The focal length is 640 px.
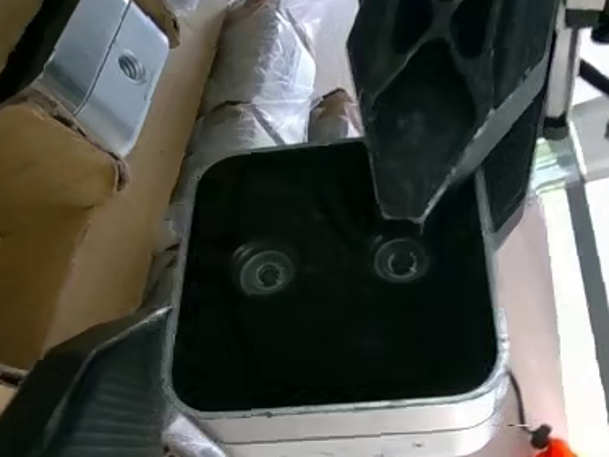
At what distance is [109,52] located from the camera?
14.1 centimetres

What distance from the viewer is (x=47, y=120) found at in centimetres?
12.2

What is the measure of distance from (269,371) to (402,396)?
0.062 ft

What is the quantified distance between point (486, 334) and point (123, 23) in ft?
0.35

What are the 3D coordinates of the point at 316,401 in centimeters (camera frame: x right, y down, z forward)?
(0.2, 2.3, 8.6)

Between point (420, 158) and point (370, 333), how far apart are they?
0.03 metres

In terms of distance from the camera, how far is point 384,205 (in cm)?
9.6

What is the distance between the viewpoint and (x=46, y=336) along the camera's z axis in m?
0.12

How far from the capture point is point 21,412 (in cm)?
6.5

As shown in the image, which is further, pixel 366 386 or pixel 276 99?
pixel 276 99

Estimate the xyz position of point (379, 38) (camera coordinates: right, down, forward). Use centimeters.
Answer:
(1.1, -2.8, 9.5)

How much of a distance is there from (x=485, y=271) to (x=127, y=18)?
102 mm

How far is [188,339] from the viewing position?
9.3cm

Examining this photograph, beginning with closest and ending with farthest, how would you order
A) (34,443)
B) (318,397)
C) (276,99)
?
(34,443), (318,397), (276,99)

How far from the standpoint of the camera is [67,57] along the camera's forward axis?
13.0cm

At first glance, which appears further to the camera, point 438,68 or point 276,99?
point 276,99

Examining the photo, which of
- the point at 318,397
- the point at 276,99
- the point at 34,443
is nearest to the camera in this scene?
the point at 34,443

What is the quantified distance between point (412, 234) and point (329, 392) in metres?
0.03

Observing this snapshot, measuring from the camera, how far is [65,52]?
0.13 m

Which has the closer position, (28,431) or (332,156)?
(28,431)

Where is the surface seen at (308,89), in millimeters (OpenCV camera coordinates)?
(2, -46, 216)

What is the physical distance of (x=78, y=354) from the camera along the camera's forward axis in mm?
75

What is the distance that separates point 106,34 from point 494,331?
0.339 ft
